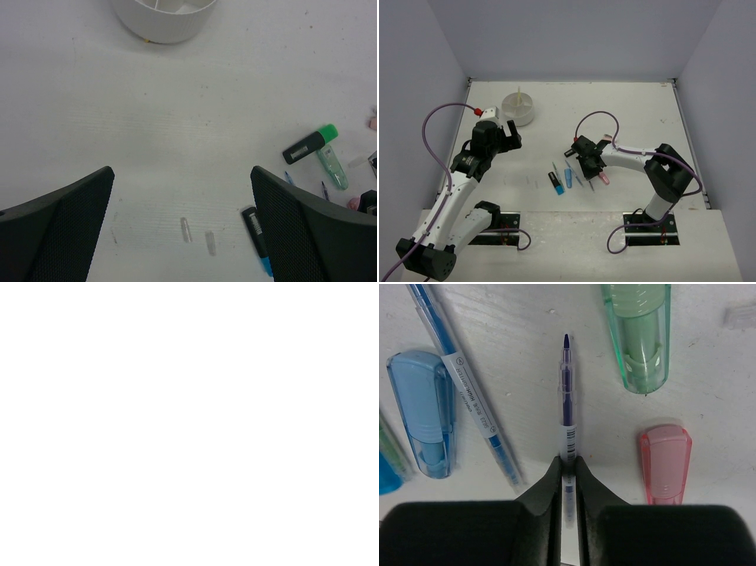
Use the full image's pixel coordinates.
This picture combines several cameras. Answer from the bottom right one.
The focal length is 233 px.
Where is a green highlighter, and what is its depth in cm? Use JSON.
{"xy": [641, 337], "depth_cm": 9.2}
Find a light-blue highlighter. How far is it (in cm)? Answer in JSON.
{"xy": [423, 419], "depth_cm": 12.1}
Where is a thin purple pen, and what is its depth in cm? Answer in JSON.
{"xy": [567, 395], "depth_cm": 11.7}
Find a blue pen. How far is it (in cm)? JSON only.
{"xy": [467, 395], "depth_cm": 11.8}
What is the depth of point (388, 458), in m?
0.149
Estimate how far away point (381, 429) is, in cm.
13.9
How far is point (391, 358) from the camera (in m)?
0.105
